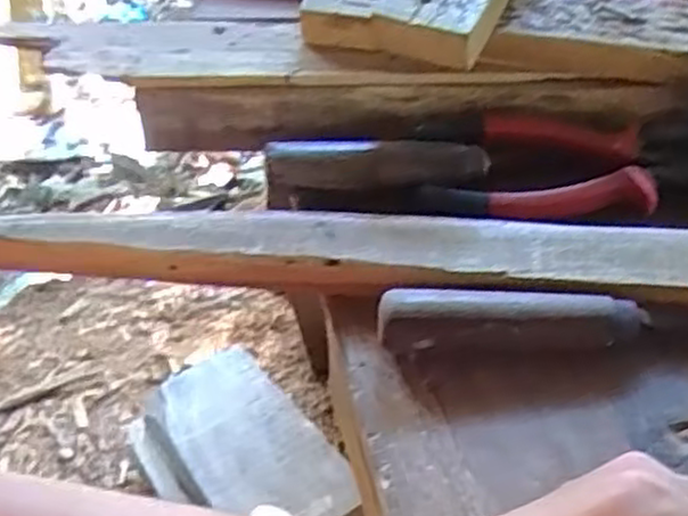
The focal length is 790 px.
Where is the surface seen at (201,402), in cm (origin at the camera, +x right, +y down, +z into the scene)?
(-21.3, 21.5, 124.7)

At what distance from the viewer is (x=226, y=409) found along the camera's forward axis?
1.230m

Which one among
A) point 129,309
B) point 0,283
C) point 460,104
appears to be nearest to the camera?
point 460,104

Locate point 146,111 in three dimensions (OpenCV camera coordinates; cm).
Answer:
(-11.6, -8.8, 47.5)

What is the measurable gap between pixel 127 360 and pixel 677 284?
1.243 metres

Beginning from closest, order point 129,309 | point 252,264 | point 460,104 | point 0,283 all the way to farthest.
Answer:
point 252,264 < point 460,104 < point 129,309 < point 0,283

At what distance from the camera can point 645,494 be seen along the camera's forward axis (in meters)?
0.238

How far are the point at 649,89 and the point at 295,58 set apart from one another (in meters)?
0.216

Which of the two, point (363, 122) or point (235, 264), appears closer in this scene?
point (235, 264)

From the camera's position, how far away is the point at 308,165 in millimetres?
433

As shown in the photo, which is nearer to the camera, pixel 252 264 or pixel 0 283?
pixel 252 264

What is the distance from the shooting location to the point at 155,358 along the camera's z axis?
4.806 ft

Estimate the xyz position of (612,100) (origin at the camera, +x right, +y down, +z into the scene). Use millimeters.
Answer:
(159, -93, 450)

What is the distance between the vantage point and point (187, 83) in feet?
1.566

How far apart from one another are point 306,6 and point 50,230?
20.1 centimetres

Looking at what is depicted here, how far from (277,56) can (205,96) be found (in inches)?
2.04

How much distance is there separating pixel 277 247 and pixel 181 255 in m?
0.048

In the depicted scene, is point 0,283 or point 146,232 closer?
point 146,232

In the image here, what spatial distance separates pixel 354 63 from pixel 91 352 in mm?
1114

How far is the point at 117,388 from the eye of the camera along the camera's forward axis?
1.389m

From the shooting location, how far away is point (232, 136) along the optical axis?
1.570 feet

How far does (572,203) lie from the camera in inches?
16.86

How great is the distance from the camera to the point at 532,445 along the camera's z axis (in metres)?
0.348
